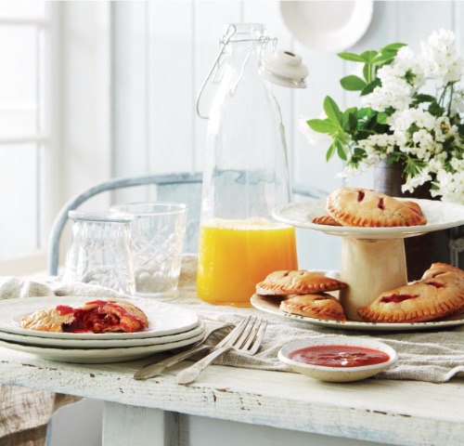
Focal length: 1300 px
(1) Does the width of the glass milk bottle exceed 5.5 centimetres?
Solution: yes
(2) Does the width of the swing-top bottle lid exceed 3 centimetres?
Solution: yes
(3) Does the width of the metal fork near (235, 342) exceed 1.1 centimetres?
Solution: yes
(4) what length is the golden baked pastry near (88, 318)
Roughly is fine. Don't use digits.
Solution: eleven centimetres
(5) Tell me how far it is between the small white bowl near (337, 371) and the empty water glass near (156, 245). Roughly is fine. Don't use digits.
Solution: forty-two centimetres
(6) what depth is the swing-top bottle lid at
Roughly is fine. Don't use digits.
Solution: one hundred thirty-four centimetres
